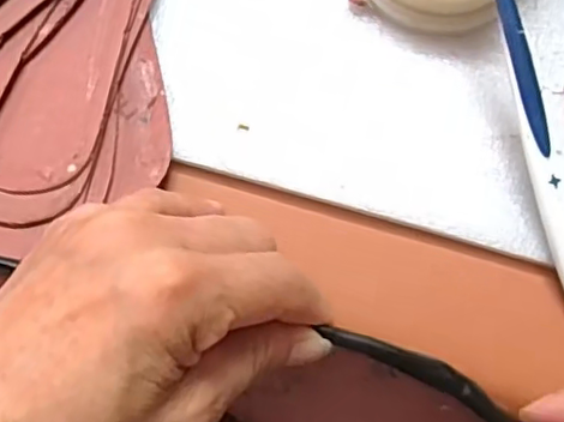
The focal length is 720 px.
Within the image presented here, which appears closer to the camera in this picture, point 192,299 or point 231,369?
point 192,299

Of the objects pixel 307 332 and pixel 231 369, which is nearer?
pixel 231 369

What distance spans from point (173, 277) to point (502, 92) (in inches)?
7.28

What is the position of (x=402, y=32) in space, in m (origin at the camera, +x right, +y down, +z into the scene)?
(0.054, -0.080, 0.314)

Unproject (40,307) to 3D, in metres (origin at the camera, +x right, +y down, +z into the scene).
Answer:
(-0.061, 0.024, 0.189)

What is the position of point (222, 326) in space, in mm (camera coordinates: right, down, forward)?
(-15, 29, 192)

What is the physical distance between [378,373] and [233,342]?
0.197 ft

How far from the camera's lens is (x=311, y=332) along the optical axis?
23.3 cm

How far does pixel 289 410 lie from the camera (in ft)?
0.888

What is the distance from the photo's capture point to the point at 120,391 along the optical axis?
179 millimetres

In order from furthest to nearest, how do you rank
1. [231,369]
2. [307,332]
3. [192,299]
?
1. [307,332]
2. [231,369]
3. [192,299]

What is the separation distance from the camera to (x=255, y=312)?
20.1 cm

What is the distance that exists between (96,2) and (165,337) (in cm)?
17.6

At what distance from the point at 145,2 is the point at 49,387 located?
184 millimetres

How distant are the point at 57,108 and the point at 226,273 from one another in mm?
132

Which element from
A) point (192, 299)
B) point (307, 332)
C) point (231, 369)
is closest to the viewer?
point (192, 299)

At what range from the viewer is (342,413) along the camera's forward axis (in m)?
0.266

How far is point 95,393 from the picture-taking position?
17.9 cm

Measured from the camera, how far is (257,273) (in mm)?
202

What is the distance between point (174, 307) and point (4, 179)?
0.133 m

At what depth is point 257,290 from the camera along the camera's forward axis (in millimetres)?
200

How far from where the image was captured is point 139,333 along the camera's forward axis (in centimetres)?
18.0
